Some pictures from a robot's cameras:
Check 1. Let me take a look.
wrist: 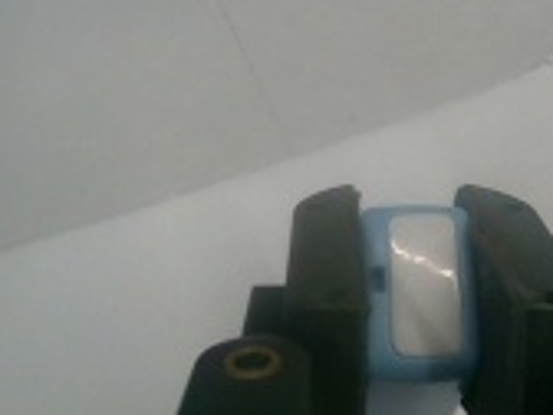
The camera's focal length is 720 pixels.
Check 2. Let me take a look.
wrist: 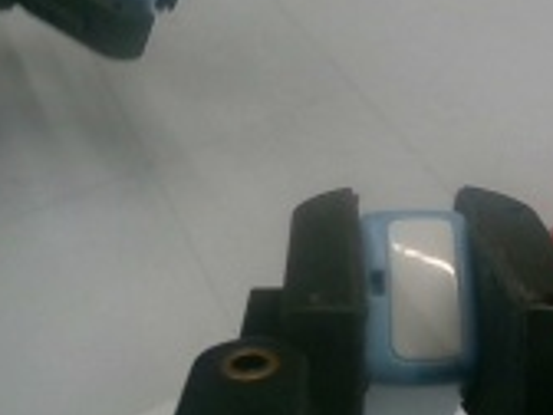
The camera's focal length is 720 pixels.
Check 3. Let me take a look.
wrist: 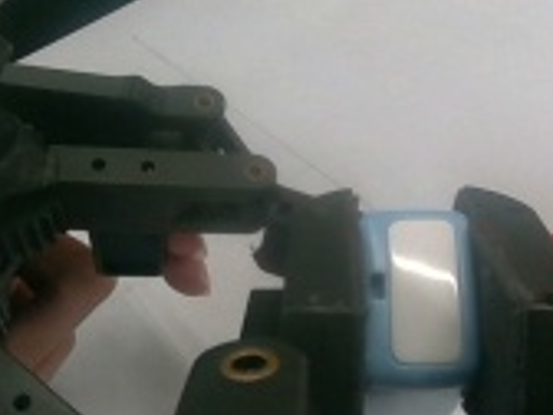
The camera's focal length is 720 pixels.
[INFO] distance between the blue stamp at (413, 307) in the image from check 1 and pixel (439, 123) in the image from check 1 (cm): 7.9
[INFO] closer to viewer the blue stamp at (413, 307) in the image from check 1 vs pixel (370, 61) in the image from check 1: blue stamp at (413, 307) in the image from check 1
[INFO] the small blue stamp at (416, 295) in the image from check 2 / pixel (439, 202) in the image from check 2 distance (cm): 17.3
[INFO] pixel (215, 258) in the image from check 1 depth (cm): 14.7
